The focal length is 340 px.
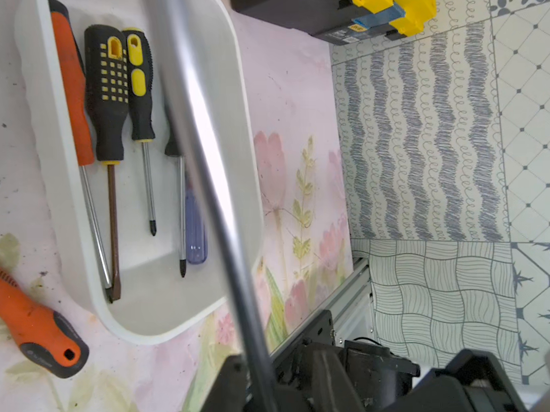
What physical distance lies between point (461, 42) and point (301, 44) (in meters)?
0.284

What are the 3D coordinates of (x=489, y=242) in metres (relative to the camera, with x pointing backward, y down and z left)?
(-0.610, 0.060, -0.383)

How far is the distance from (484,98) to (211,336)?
0.558 meters

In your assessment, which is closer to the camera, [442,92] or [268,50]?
[268,50]

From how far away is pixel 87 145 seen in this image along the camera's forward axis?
0.233 metres

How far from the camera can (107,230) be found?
0.873 feet

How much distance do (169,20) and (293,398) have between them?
0.080 meters

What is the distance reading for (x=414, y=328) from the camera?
722 millimetres

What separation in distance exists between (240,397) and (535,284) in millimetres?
678

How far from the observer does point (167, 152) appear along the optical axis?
0.305 m

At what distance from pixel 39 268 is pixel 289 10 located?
35.9 cm

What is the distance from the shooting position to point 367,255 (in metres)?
0.751

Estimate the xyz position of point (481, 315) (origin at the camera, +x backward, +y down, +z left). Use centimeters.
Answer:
(-64.3, 18.9, -38.6)

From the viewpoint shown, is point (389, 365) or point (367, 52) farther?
point (367, 52)

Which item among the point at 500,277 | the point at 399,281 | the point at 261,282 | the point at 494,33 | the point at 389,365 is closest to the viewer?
the point at 389,365

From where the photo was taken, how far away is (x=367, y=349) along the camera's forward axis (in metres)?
0.408

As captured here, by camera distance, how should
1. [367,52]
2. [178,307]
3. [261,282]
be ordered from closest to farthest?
[178,307]
[261,282]
[367,52]

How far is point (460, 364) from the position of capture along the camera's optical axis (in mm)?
149

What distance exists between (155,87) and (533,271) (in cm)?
64.7

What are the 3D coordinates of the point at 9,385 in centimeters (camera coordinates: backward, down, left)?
(-21.9, 10.2, 16.3)

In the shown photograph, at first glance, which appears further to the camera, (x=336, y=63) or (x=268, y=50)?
(x=336, y=63)

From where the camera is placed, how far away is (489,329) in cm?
64.0

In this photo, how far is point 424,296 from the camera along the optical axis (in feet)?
2.288
